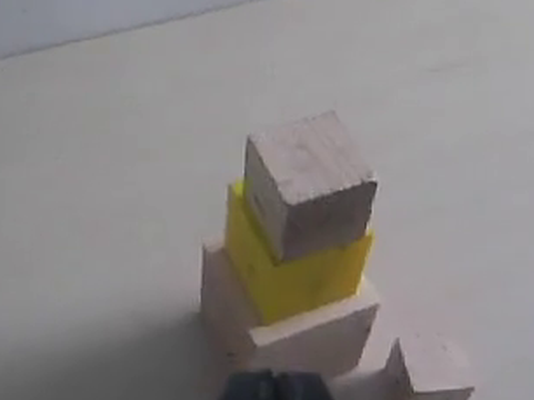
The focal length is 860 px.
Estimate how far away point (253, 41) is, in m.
0.752
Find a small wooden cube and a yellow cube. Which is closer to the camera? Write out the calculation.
Small wooden cube: pixel (309, 184), depth ≈ 40.7 cm
Yellow cube: pixel (290, 289), depth ≈ 46.3 cm
Compare the depths: 40.7 < 46.3
Answer: small wooden cube
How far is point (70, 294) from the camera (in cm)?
57.5
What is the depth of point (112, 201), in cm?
62.7
